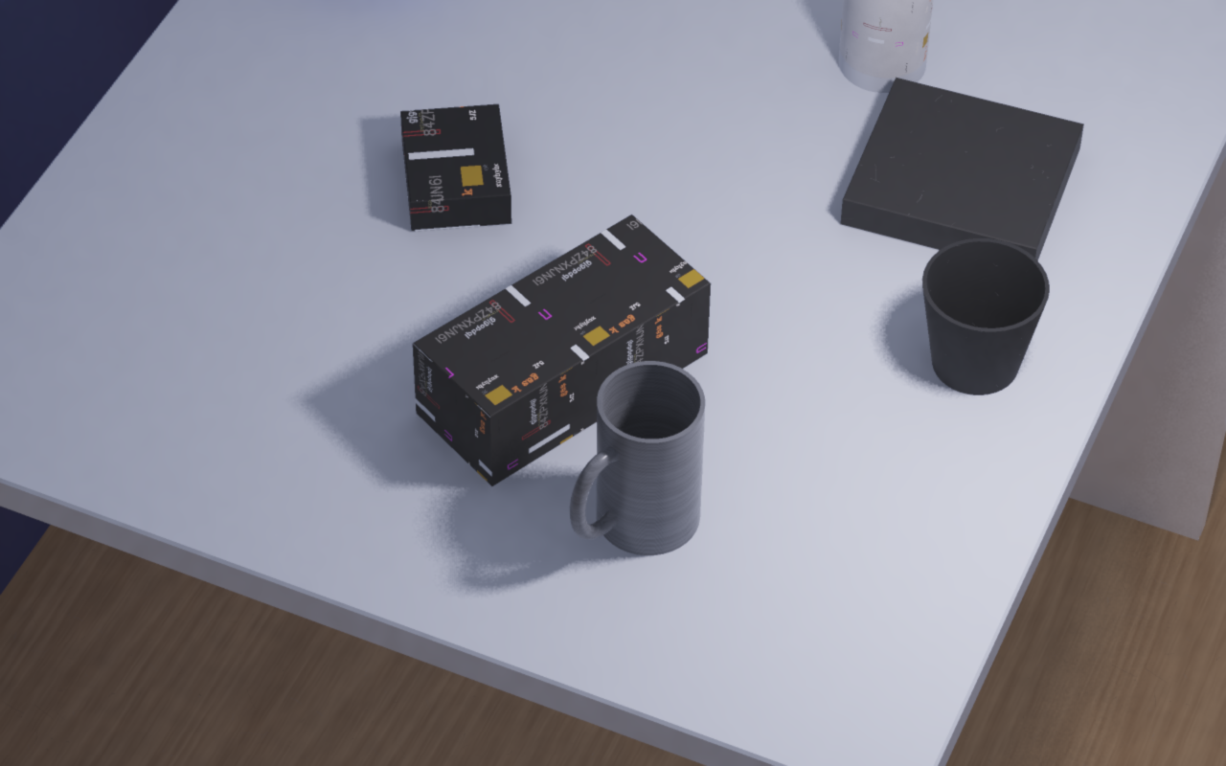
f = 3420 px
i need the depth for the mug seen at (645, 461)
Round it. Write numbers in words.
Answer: Two hundred twelve centimetres
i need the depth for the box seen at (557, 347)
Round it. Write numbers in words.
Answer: Two hundred twenty-one centimetres
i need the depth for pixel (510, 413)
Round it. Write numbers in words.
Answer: Two hundred nineteen centimetres
